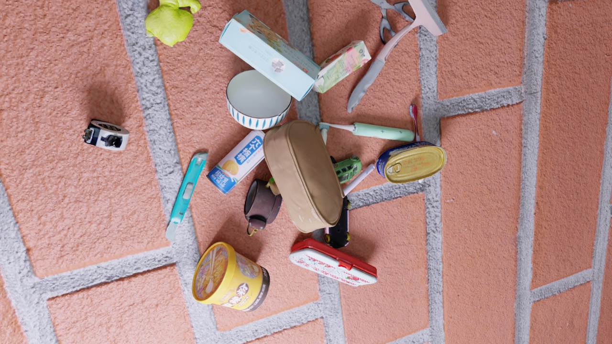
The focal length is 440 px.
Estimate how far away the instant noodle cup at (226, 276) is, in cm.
85.8
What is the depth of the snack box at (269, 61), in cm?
76.2
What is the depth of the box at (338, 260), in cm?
95.1
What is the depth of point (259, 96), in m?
0.76
